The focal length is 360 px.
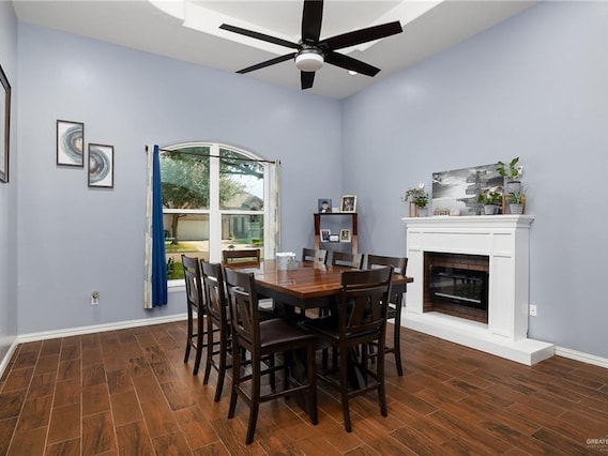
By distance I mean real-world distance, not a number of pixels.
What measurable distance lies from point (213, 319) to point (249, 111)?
3.33 m

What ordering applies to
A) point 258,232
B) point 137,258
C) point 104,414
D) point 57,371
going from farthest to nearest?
point 258,232 > point 137,258 > point 57,371 > point 104,414

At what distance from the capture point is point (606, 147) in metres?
3.03

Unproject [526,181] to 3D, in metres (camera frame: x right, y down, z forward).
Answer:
(2.21, -0.46, 3.56)

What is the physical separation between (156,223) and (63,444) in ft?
8.73

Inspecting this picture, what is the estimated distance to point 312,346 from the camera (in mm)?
2234

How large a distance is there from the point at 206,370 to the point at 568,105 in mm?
3898

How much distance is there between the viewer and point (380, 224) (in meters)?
5.27

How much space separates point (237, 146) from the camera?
5.04 m

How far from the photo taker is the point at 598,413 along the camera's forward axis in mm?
2305

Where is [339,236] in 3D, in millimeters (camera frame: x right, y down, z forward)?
(564, 125, 5635)

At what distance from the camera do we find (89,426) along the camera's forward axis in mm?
2163

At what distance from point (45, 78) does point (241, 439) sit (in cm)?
407

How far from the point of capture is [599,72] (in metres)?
3.08

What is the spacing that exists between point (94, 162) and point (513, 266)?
4541 mm

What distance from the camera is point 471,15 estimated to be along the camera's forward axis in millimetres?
3633

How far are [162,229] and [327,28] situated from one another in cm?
311

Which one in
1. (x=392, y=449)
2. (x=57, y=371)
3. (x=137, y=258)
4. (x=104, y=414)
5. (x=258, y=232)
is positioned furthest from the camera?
(x=258, y=232)

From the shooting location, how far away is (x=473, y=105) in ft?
13.3

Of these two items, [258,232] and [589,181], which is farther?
[258,232]

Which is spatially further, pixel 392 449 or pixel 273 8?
pixel 273 8

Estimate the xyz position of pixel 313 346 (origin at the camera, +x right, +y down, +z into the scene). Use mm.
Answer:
(57, 736, 2240)

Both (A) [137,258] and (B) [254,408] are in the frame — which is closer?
(B) [254,408]
